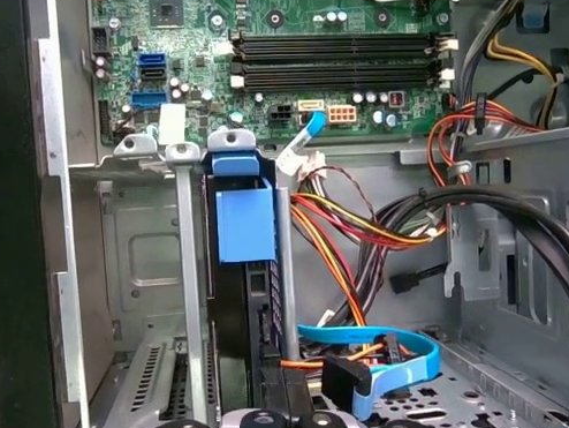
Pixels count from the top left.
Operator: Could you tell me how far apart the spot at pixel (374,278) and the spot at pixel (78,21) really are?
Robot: approx 23.0 cm
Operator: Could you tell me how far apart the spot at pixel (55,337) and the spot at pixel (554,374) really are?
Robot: approx 24.9 cm
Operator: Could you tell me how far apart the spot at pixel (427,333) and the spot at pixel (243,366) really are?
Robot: approx 21.1 cm
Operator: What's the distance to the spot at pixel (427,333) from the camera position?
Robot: Looks like 34.2 cm.
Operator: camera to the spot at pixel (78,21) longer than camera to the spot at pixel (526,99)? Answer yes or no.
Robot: no
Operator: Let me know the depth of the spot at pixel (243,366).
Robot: I'd say 17.2 cm.
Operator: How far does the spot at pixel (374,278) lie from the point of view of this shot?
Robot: Roughly 27.4 cm from the viewpoint.
